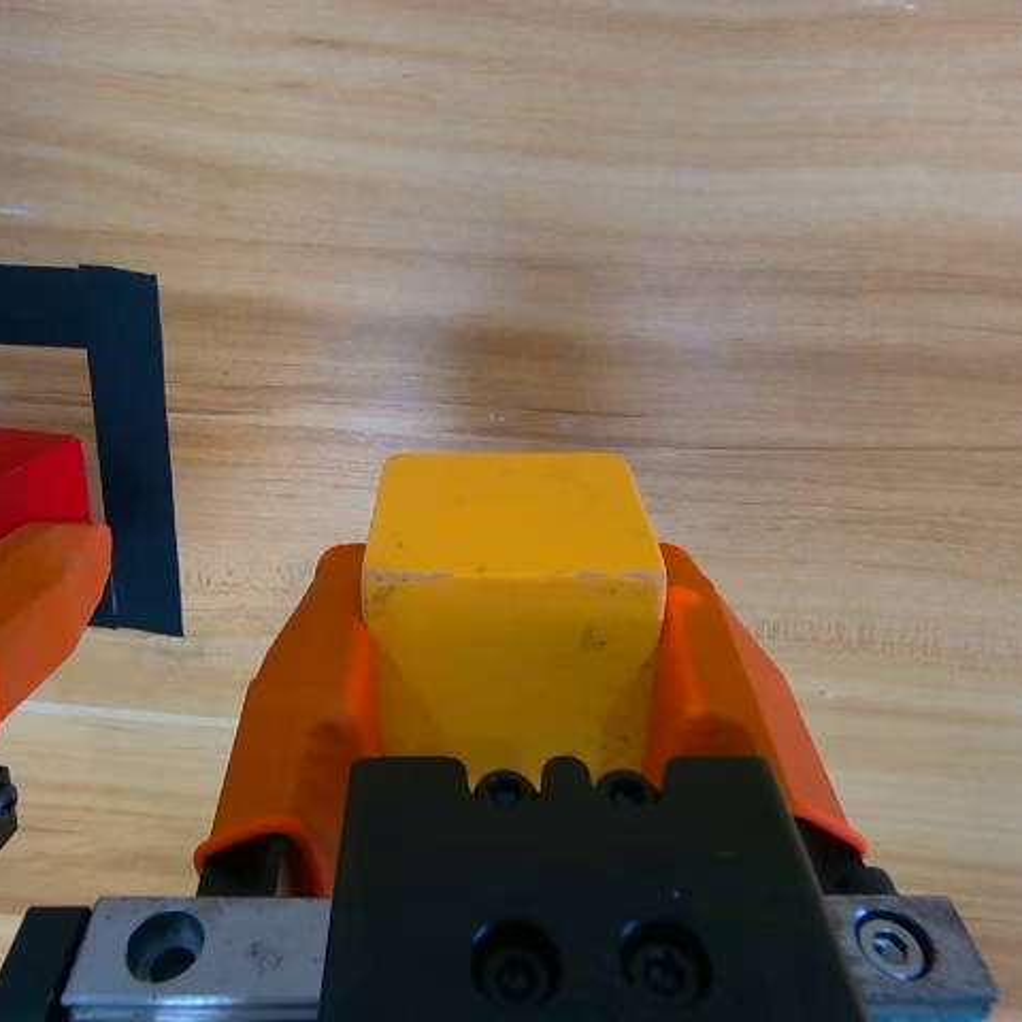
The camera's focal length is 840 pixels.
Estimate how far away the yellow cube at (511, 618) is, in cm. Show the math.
True size ≈ 4.0 cm
Edges: (365, 618), (661, 618)
Size in the image = 661 − 365 = 296 px
Distance from the camera = focal length × true size / size in the image = 840 × 4.0 / 296 = 11.4 cm
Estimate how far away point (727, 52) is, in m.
0.179
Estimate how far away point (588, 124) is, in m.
0.186
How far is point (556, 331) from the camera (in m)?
0.204
